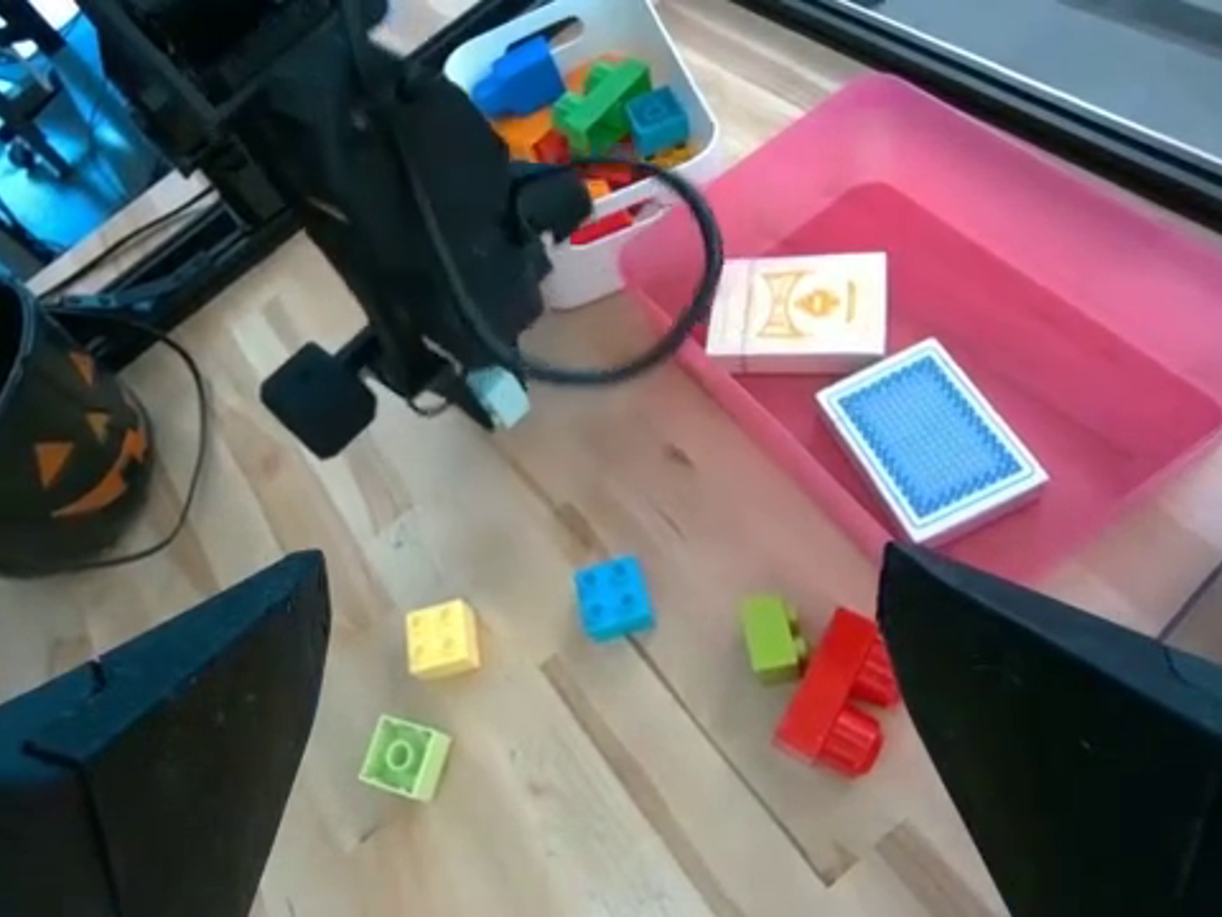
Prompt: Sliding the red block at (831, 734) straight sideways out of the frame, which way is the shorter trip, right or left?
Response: Right

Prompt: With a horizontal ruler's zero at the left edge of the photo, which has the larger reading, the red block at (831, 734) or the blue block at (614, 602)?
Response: The red block

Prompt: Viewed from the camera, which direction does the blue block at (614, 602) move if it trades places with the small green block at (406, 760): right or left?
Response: Left

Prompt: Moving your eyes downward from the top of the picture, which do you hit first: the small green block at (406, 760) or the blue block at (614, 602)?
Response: The blue block

